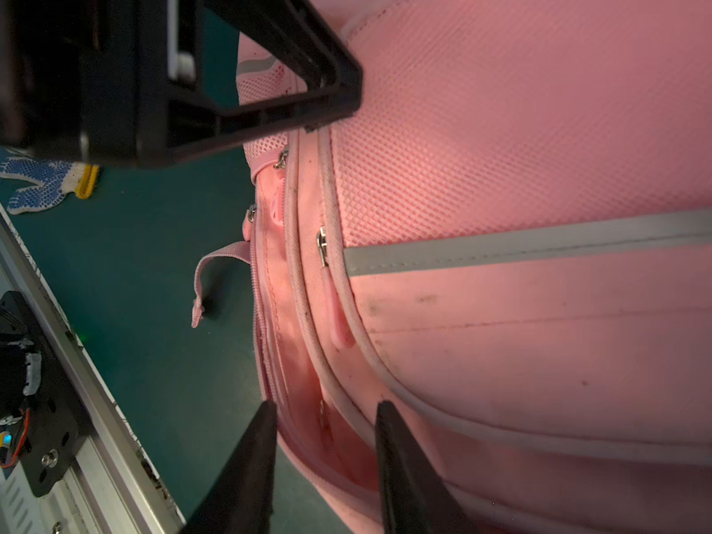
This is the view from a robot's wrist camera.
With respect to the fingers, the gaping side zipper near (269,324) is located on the left.
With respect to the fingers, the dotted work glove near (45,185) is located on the left.
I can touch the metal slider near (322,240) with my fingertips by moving 4 mm left, 43 mm up and 46 mm forward.
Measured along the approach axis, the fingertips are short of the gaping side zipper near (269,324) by 52 mm.
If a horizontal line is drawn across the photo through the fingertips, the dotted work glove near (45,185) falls above it.
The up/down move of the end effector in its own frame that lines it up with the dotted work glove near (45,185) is 4 mm up.
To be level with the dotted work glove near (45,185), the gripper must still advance 290 mm.
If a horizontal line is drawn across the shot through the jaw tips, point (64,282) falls above it.
